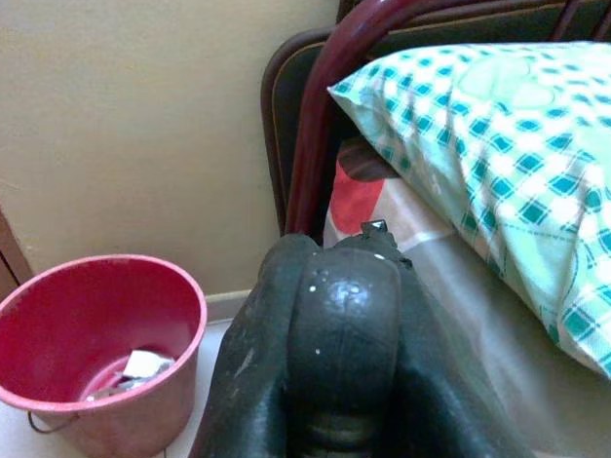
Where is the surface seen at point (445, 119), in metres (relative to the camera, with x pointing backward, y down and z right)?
(-0.357, -0.098, 0.126)

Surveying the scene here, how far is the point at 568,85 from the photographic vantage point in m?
0.35

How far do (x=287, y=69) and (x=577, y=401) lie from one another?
485 millimetres

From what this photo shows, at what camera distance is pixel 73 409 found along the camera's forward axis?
1.680ft

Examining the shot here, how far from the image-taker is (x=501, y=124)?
12.78 inches

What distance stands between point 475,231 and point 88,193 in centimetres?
59.1

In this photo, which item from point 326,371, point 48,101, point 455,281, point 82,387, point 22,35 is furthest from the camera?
point 82,387

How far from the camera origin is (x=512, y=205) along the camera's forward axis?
29.1 centimetres

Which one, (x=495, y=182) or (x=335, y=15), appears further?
(x=335, y=15)

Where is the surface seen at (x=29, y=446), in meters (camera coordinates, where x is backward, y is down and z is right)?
(-0.713, 0.385, -0.488)

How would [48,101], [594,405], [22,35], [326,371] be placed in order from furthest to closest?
1. [48,101]
2. [22,35]
3. [594,405]
4. [326,371]

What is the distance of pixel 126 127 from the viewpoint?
593mm

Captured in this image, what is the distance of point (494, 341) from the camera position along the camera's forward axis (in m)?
0.31

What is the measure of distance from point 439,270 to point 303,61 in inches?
13.62

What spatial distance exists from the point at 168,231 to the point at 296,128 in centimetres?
31.4

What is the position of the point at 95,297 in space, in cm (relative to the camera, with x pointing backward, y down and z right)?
(-72.3, 12.4, -38.2)

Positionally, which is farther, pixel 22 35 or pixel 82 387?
pixel 82 387

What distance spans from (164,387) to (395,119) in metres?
0.50

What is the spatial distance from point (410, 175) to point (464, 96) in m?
0.09

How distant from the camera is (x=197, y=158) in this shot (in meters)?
0.66

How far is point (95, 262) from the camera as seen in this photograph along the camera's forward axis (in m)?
0.69

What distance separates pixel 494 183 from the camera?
0.989 ft

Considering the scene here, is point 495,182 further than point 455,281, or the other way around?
point 455,281
